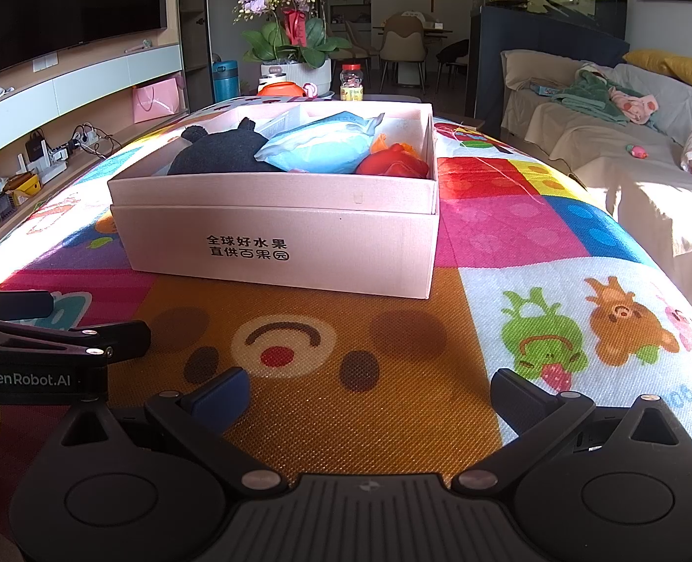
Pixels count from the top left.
250 millimetres: is the surface at column 405, row 395 farther than that from the camera? Reply YES or NO.
NO.
Find the grey sofa. Give the pixel, then the depth in mm.
column 611, row 149, 786 millimetres
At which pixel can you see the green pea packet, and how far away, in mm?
This photo doesn't show any green pea packet.
What's farther from the viewpoint: the surface at column 497, row 126 or the surface at column 400, row 159?
The surface at column 497, row 126.
Need depth of the pale pink cardboard box at column 285, row 248 from the camera.
190 millimetres.
In terms of distance from the camera, does the surface at column 468, row 295 exceed the cartoon-print play mat at column 325, row 425? Reply YES or NO.
YES.
